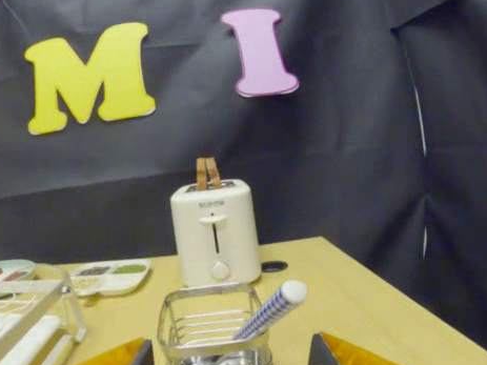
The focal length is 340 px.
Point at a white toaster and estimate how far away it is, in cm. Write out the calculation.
Position in the image: (209, 213)
Edge pixels: (176, 239), (256, 228)
Size in pixels = √((256 - 176)² + (239 - 228)²) = 81 px
True size ≈ 11.9 cm
Depth = focal length · true size / size in pixels = 340 · 11.9 / 81 = 50.0 cm
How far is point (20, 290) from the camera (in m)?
0.38
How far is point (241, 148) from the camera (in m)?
0.82
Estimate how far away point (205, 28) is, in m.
0.78
